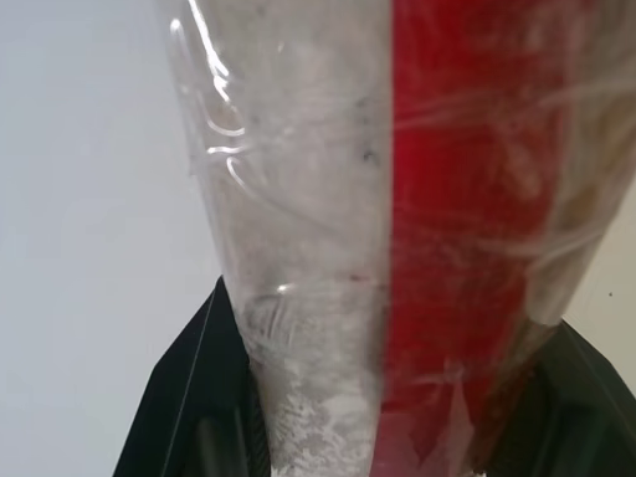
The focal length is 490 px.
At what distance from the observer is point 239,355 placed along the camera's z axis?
0.220ft

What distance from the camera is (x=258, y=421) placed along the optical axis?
0.07 metres

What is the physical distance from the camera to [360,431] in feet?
0.23

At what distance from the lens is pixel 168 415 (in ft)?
0.20

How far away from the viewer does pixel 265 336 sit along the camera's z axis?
0.07 metres

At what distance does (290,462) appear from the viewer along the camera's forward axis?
2.98 inches

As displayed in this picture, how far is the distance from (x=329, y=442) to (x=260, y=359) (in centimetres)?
1.6

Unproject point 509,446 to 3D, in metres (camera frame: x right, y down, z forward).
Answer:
(0.028, 0.030, 0.071)

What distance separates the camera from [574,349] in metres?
0.07

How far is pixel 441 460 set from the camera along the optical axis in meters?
0.07

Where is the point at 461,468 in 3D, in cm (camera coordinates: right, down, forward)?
(2.1, 3.4, 7.3)

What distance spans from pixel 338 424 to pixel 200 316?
0.03 metres

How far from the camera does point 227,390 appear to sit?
64 mm

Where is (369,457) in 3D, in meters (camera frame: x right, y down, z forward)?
(0.007, 0.032, 0.072)
